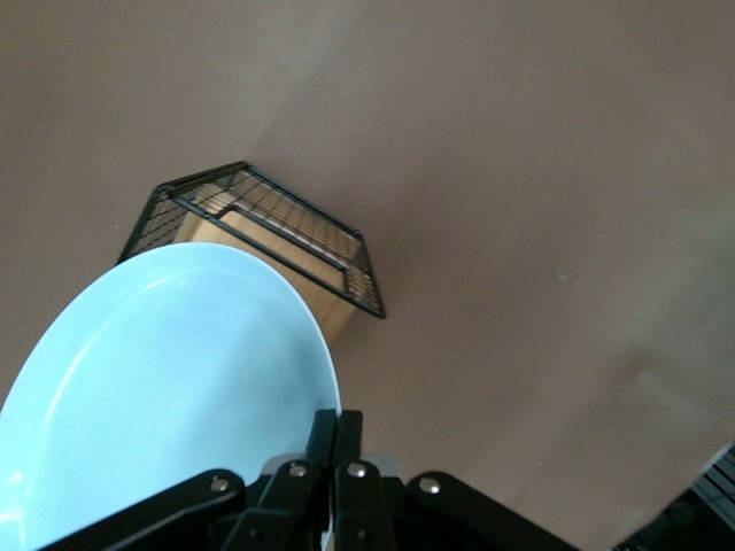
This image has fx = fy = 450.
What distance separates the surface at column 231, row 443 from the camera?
194 mm.
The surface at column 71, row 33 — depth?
430 mm.
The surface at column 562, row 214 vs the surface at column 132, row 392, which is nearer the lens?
The surface at column 132, row 392.
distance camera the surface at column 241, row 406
196 mm.
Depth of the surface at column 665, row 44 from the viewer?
483 mm.
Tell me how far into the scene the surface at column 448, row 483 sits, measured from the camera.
110 mm.
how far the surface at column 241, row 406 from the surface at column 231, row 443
16 mm.
